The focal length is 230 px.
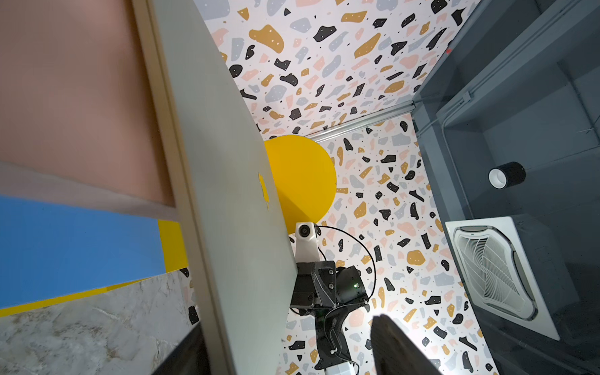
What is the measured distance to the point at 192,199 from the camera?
0.253 feet

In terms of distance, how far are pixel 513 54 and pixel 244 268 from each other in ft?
8.06

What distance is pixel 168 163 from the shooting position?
0.254 feet

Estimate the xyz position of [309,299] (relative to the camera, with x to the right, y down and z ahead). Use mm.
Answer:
(14, 156, 330)

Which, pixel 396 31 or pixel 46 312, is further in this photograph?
pixel 396 31

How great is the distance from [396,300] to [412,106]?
0.61m

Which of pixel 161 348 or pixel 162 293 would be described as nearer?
pixel 161 348

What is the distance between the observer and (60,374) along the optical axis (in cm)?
34.7

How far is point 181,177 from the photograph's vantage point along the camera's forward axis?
0.08 metres

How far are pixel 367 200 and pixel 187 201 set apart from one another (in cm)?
77.7

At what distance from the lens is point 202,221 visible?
0.08 m

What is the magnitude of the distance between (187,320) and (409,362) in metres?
0.81

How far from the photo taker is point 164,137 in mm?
78

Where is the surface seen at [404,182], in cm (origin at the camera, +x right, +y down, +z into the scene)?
(36.3, -1.5, 79.7)

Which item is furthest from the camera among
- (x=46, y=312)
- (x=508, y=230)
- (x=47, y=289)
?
(x=508, y=230)

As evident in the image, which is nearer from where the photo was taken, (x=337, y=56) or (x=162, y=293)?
(x=337, y=56)

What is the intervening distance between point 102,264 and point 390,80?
732mm

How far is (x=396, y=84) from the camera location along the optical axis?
0.67 m

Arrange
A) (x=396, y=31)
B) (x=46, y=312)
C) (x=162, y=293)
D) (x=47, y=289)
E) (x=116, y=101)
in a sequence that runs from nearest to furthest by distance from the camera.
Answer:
1. (x=116, y=101)
2. (x=47, y=289)
3. (x=46, y=312)
4. (x=396, y=31)
5. (x=162, y=293)

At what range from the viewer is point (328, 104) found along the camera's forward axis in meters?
0.66

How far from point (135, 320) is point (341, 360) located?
474 millimetres

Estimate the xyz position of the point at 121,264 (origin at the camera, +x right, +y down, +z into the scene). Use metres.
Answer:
(-0.289, 0.117, 0.357)

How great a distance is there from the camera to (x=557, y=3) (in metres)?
1.48
